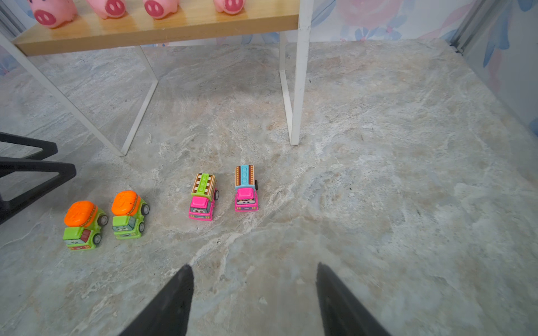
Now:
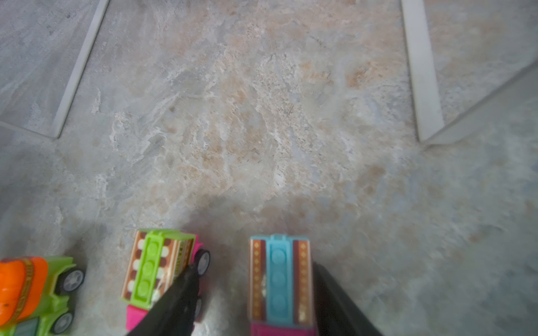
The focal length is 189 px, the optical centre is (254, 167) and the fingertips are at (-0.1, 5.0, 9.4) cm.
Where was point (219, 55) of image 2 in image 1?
[214, 119]
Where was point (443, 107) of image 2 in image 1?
[298, 135]
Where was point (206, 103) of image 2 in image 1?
[209, 137]
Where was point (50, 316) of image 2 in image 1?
[139, 220]
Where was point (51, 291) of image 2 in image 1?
[139, 209]
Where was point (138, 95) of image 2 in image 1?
[173, 135]
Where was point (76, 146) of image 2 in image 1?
[137, 158]
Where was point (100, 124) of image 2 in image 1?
[152, 148]
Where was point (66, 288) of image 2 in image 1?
[144, 211]
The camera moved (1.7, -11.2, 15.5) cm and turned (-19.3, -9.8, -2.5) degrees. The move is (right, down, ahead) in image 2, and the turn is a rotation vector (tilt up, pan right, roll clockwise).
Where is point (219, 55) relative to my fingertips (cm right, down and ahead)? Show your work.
In image 1: (214, 119)
Lens distortion: small
Without the rotation = (214, 119) rotated by (19.3, 9.8, 2.5) degrees = (247, 42)
Disparity in x = 247 − 219 = 28 px
Pixels from centre = 247 − 254 = -7 px
Depth = (focal length × move right − pixels from centre × move ahead) / disparity = (189 × 1.7 − (-7) × 15.5) / 28 = (321.3 − (-108.5)) / 28 = 429.8 / 28 = 15.3 cm
Right of the camera ≈ -2.8 cm
Down from the camera ≈ -8.6 cm
From the fingertips = (right, down, depth) − fingertips = (-2.8, -8.6, 15.3) − (-0.1, 5.0, 9.4) = (-2.7, -13.6, 5.9) cm
Is that point where the fingertips would close? no
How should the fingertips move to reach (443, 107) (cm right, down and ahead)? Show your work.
In image 1: (298, 135)
Lens distortion: small
Without the rotation = (298, 135) rotated by (19.3, 9.8, 2.5) degrees = (346, 61)
Disparity in x = 346 − 443 = -97 px
Pixels from centre = 346 − 254 = 92 px
Depth = (focal length × move right − pixels from centre × move ahead) / disparity = (189 × 1.7 − 92 × 15.5) / (-97) = (321.3 − 1426) / (-97) = -1104.7 / (-97) = 11.4 cm
Right of the camera ≈ 11.5 cm
Down from the camera ≈ -3.4 cm
From the fingertips = (right, down, depth) − fingertips = (11.5, -3.4, 11.4) − (-0.1, 5.0, 9.4) = (11.6, -8.4, 2.0) cm
Is that point where the fingertips would close? no
